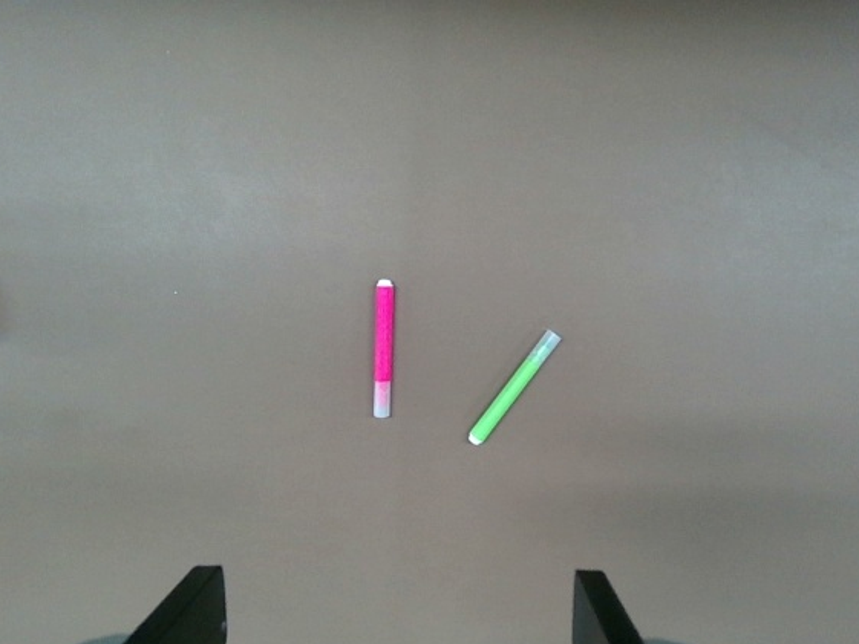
In this picture, the green pen is left of the gripper or right? -> Right.
How far should I advance the hand so its fingertips are level with the green pen? -> 0.412 metres.
What vertical correction in the tool frame aligns the tool tip with the green pen? -> 0.021 metres up.
